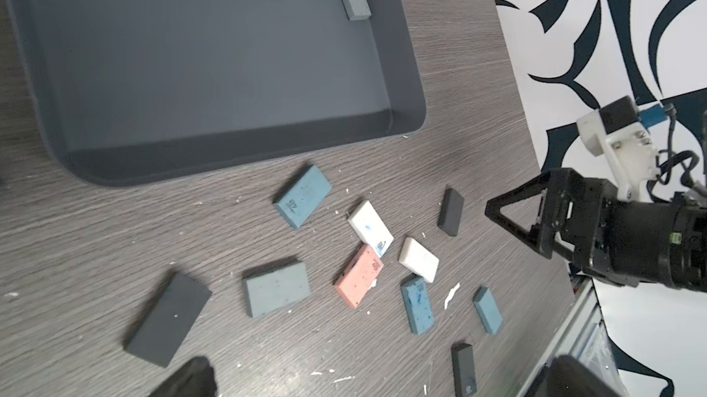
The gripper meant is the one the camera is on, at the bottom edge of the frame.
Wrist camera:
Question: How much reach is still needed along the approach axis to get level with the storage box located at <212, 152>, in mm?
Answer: 160 millimetres

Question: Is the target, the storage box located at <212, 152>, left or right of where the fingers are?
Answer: left

